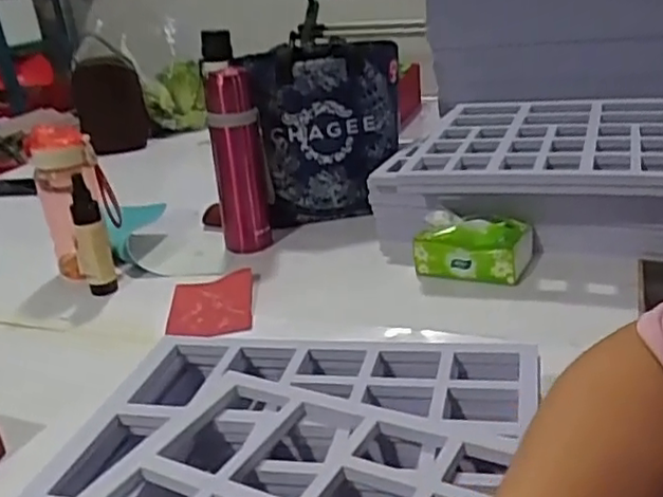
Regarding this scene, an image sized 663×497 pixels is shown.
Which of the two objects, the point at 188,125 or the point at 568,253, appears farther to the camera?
the point at 188,125

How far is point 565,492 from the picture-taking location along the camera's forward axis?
0.981 ft

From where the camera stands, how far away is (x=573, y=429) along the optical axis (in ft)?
1.069

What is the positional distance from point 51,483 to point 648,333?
41.6cm

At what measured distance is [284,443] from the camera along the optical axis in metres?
0.526

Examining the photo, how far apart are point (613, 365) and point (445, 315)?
1.238 feet

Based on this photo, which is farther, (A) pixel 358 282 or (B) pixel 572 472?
(A) pixel 358 282

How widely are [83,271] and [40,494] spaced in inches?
18.68

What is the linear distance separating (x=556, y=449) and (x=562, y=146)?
1.845 ft

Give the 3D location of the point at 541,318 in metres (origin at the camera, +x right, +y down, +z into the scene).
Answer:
(0.222, 0.074, 0.710)

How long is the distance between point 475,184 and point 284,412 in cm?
38.2

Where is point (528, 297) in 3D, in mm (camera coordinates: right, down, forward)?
(220, 55, 756)

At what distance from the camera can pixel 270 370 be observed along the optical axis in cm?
63.1

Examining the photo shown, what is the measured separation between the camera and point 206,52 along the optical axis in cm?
159.4

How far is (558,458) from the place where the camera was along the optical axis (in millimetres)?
317

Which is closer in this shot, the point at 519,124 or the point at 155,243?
the point at 519,124

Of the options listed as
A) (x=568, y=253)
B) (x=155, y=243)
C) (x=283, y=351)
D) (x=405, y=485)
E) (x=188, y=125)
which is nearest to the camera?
(x=405, y=485)

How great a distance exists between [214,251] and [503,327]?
1.531 feet

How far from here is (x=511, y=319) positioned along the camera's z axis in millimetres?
715

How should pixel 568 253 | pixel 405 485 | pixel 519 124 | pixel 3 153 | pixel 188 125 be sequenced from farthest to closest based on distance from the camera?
pixel 3 153
pixel 188 125
pixel 519 124
pixel 568 253
pixel 405 485

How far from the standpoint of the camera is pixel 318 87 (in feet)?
3.131

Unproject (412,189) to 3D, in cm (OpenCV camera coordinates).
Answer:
(9.7, -7.0, 81.2)

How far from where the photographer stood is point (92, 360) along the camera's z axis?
0.848 metres
